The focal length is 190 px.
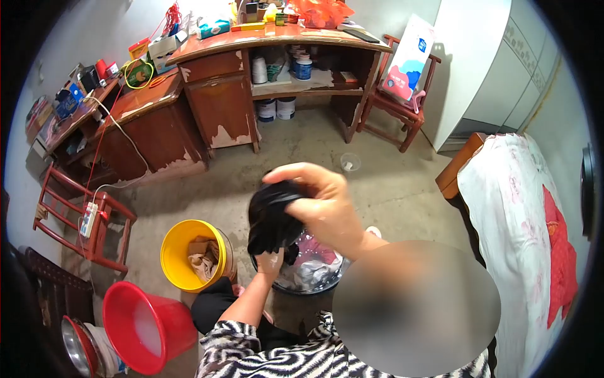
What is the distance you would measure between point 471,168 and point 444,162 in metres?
0.52

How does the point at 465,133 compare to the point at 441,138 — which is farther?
the point at 441,138

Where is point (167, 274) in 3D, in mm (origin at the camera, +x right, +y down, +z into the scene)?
(-481, 302, 532)

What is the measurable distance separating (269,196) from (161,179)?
43.33 inches

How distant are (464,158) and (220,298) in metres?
1.27

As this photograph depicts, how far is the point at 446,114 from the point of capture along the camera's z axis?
100.1 cm

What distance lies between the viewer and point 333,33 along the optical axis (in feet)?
1.99

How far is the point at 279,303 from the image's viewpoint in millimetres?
882

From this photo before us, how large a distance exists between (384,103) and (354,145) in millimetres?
341

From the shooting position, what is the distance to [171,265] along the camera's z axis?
0.58m

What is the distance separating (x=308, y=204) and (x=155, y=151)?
98.3 centimetres

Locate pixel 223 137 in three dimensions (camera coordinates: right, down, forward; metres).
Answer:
(-0.400, -0.277, 0.927)

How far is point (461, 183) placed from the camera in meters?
0.85

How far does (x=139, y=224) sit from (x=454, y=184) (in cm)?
196.0

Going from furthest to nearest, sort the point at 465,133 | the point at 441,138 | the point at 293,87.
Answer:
1. the point at 441,138
2. the point at 465,133
3. the point at 293,87

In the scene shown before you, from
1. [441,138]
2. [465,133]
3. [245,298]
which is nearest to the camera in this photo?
[245,298]

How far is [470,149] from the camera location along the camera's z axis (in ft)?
2.42

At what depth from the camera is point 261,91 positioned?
2.610 ft

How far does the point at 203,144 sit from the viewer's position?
0.94 m

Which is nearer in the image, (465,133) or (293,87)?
(293,87)

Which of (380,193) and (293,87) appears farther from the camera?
(380,193)

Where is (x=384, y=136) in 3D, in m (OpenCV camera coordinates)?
(0.597, -0.387, 1.249)

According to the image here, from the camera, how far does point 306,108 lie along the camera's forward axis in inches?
53.33
